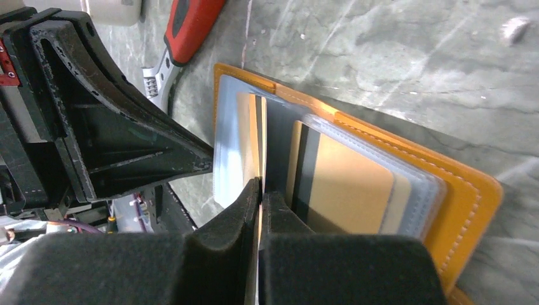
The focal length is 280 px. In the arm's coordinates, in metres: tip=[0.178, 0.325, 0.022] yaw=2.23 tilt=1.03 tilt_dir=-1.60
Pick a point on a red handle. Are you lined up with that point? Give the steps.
Red handle: pixel (193, 13)
Where the gripper would land if lowered vertically: (280, 180)
Error right in the picture ≈ -0.062 m
Error up in the picture ≈ 0.093 m
Picture right, in the arm's axes = (cos(yaw), sin(yaw)) = (cos(2.23), sin(2.23)) = (-0.612, 0.790)
Picture up, in the arm's axes = (-sin(yaw), cos(yaw)) = (-0.790, -0.612)
Move = error right × picture right + error up × picture up = -0.062 × (-0.612, 0.790) + 0.093 × (-0.790, -0.612) = (-0.036, -0.106) m
Target = tip + move = (0.178, 0.325) + (-0.036, -0.106) = (0.142, 0.219) m
Distance to move = √((-0.036)² + (-0.106)²) = 0.112 m
Lined up (within 0.02 m)? 0.112 ≥ 0.02, so no
